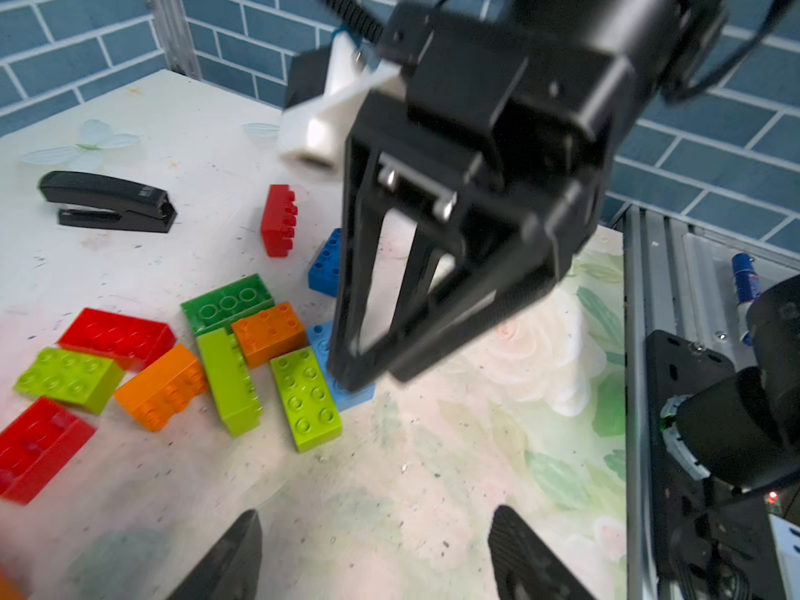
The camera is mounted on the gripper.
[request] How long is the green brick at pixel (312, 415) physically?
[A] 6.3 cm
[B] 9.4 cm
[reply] [A]
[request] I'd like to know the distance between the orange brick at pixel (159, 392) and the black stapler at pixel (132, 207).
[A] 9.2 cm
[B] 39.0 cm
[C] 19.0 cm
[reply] [C]
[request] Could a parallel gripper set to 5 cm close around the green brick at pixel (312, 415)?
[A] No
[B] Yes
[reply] [B]
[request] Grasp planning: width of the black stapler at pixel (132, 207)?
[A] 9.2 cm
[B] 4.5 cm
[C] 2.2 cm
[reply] [B]
